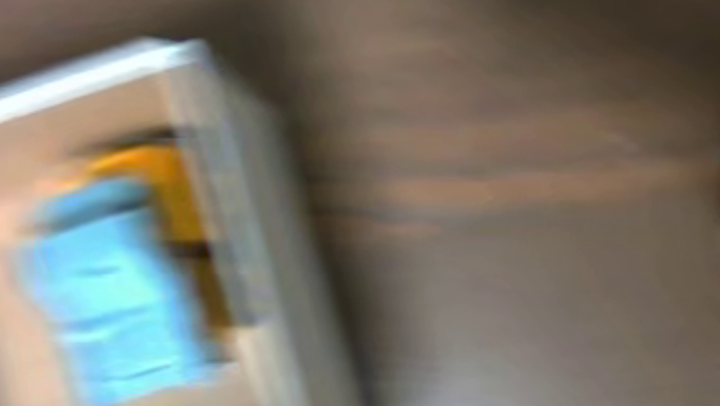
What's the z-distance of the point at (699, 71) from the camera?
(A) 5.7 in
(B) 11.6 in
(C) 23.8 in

B

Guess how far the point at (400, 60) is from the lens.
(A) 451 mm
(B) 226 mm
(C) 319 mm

C

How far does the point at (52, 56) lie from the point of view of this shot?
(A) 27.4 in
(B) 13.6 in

B

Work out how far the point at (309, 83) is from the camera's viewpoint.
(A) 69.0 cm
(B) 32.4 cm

B

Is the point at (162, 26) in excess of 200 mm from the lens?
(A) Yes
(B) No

A

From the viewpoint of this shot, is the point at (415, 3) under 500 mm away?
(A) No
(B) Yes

B

